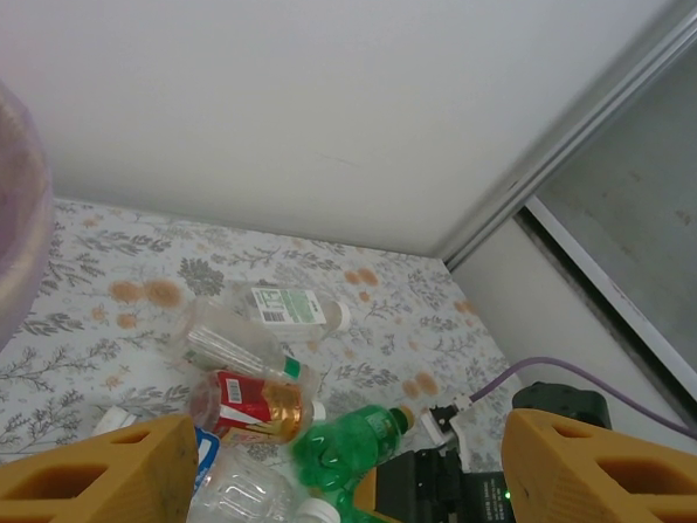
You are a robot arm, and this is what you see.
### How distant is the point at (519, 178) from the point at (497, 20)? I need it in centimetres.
approximately 36.1cm

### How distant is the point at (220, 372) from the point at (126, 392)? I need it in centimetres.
approximately 8.7cm

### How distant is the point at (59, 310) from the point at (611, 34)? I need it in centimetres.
approximately 89.3cm

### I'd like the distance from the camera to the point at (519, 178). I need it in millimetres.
approximately 936mm

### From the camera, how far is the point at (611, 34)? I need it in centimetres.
approximately 76.6cm

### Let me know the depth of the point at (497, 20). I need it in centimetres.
approximately 64.9cm

